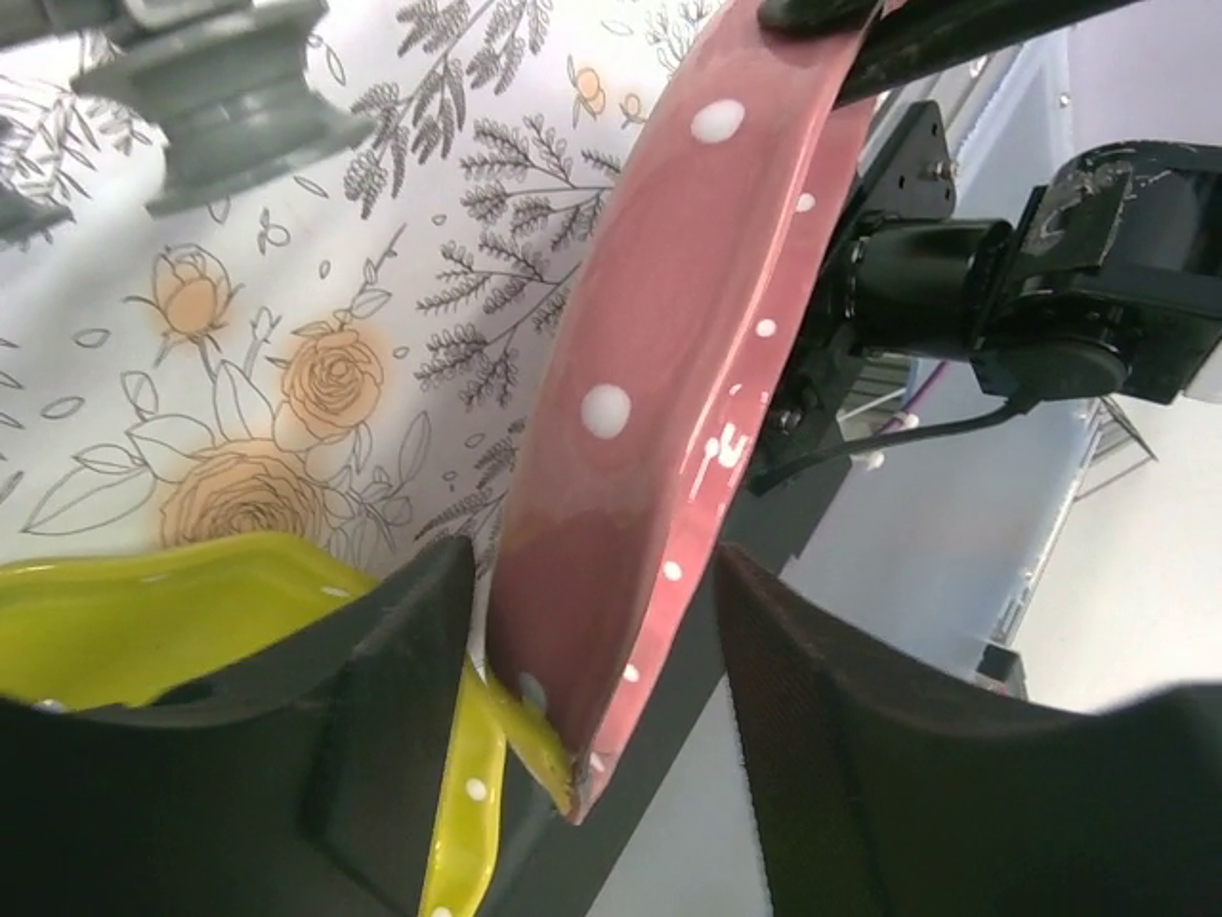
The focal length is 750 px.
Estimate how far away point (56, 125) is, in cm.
14.2
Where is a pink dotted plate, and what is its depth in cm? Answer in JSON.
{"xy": [715, 230], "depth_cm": 9.2}
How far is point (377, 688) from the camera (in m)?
0.09
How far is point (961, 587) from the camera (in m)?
0.58
